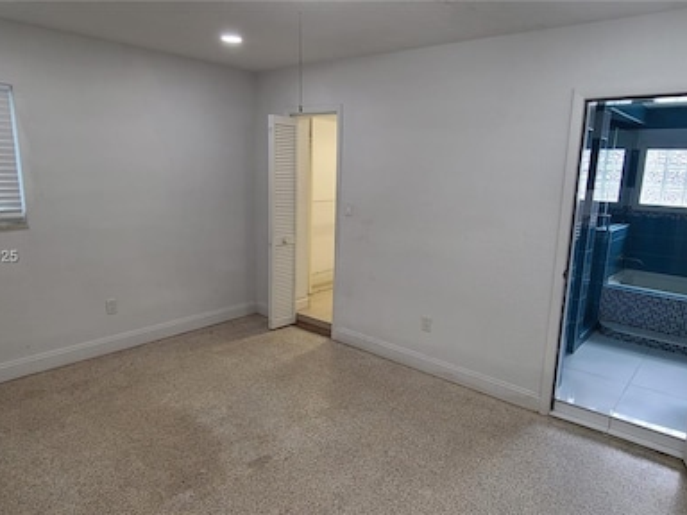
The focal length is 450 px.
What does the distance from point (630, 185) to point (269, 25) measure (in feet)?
13.9

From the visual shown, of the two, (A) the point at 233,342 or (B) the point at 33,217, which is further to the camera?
(A) the point at 233,342

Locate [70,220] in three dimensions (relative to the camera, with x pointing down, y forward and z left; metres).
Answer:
(-0.26, 3.36, 1.96)

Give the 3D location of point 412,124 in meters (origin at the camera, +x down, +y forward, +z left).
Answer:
(-0.96, 3.25, -0.50)

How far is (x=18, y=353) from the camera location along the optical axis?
326cm

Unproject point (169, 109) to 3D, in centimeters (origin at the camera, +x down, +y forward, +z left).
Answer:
(-120, 376, 141)

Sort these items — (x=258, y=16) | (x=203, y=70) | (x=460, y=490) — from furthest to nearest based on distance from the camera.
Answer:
(x=203, y=70) > (x=258, y=16) > (x=460, y=490)

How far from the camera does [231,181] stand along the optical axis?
14.1 ft

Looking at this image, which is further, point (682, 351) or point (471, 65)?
point (682, 351)

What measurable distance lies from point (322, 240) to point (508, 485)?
147 inches

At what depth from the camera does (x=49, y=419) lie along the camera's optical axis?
108 inches

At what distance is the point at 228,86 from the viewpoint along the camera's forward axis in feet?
13.5

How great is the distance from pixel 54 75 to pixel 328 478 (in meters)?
3.11

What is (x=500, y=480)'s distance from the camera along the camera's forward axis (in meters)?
2.22

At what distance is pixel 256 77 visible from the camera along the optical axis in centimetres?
430

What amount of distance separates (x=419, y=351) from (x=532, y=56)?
7.08 ft

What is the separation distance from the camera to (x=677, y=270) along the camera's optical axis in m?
4.70

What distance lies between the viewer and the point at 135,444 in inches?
98.6

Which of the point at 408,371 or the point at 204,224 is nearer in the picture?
the point at 408,371

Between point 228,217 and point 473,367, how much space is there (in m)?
2.60

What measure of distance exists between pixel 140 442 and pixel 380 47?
2.91m

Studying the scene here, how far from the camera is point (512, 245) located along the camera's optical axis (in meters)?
2.87

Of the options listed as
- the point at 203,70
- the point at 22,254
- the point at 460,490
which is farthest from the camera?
the point at 203,70
